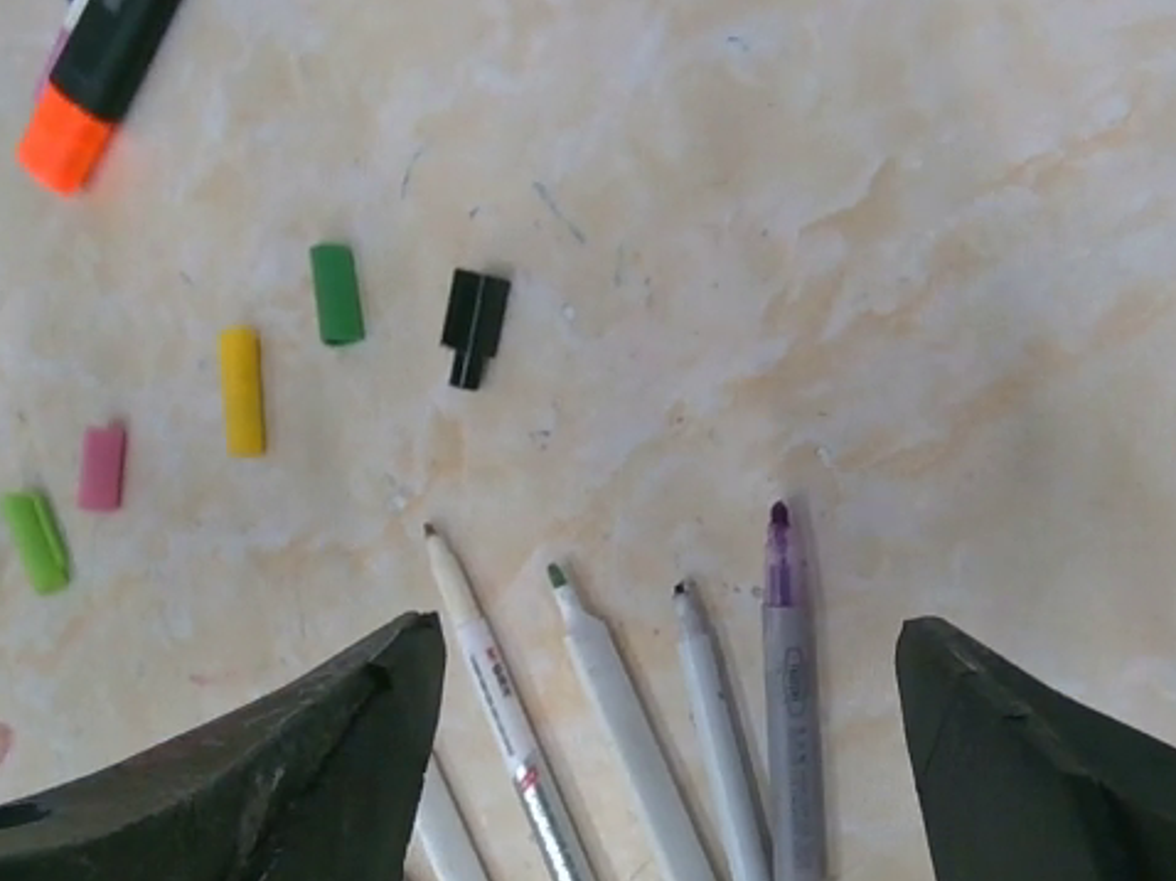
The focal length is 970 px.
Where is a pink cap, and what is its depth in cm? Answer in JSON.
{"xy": [99, 490], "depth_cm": 34.8}
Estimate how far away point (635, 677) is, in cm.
26.8
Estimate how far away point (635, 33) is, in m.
0.260
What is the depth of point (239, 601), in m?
0.331
